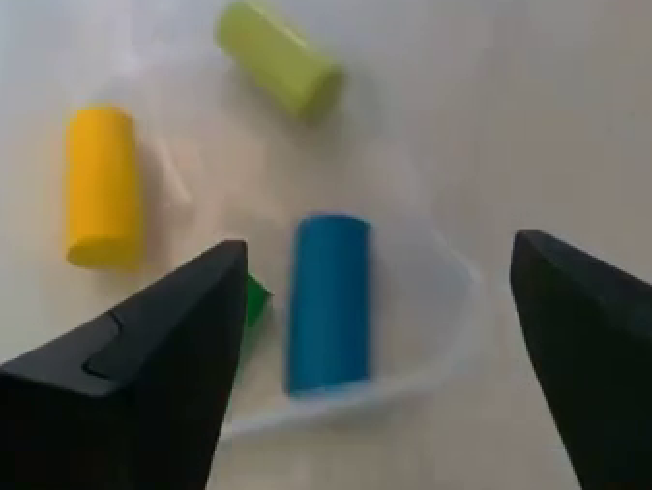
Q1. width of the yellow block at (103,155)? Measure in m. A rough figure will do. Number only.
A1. 0.03

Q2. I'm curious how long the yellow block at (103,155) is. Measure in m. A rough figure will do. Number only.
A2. 0.07

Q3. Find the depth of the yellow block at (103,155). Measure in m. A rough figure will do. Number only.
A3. 0.24

